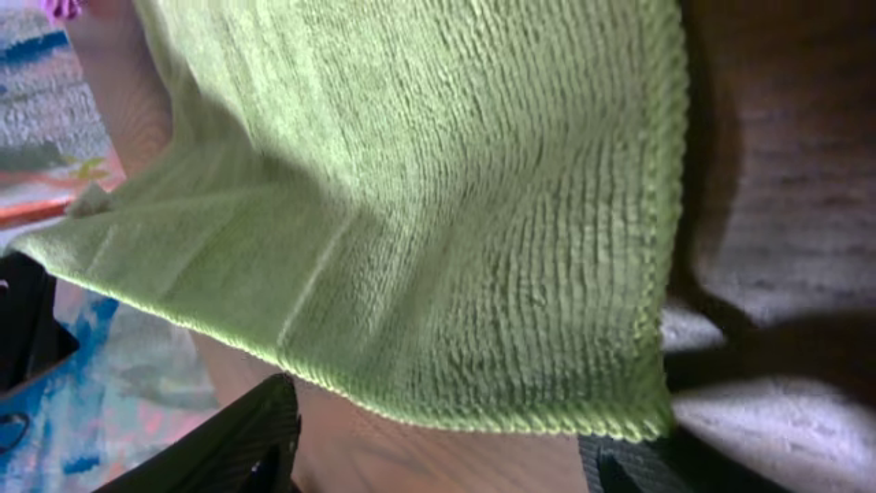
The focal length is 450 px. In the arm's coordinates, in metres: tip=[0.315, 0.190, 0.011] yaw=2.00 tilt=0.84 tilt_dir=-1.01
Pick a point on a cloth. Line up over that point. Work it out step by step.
Cloth: pixel (438, 206)
Going straight down, the gripper lands at: (433, 407)
Error right in the image: about -0.023 m
Error up in the image: about 0.032 m
Image right, in the arm's axes = (cos(yaw), sin(yaw)) = (cos(2.00), sin(2.00)) = (-0.416, 0.909)
Image up, in the arm's axes = (-sin(yaw), cos(yaw)) = (-0.909, -0.416)
Move = error right * image right + error up * image up = -0.023 * (-0.416, 0.909) + 0.032 * (-0.909, -0.416) = (-0.020, -0.034) m
Goal = tip + move = (0.315, 0.190) + (-0.020, -0.034) = (0.295, 0.156) m
Distance to move = sqrt((-0.020)^2 + (-0.034)^2) = 0.039 m
Lined up before moving (within 0.02 m)? 0.039 >= 0.02, so no
